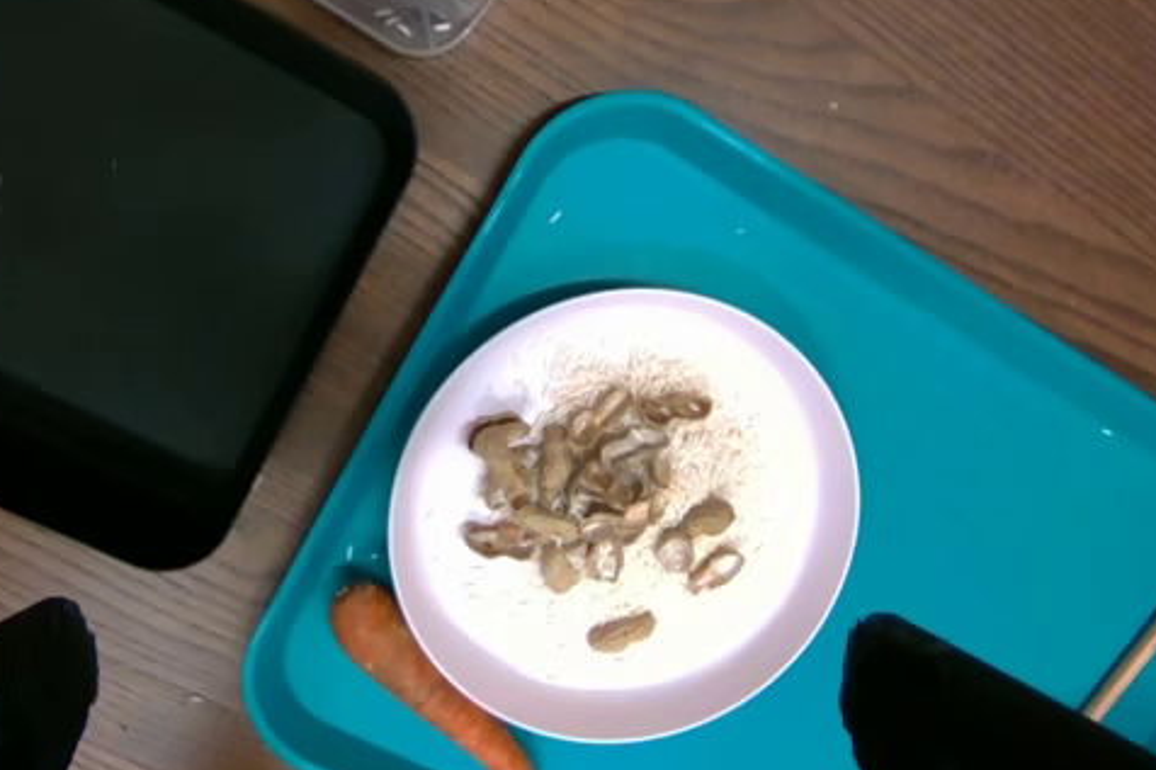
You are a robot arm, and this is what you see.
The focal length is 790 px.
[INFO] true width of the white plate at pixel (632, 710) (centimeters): 18.5
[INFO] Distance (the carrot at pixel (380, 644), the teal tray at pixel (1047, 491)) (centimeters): 29.4
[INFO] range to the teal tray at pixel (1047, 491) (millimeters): 342
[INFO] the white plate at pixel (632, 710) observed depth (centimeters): 32.8
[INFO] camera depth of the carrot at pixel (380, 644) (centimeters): 29.6
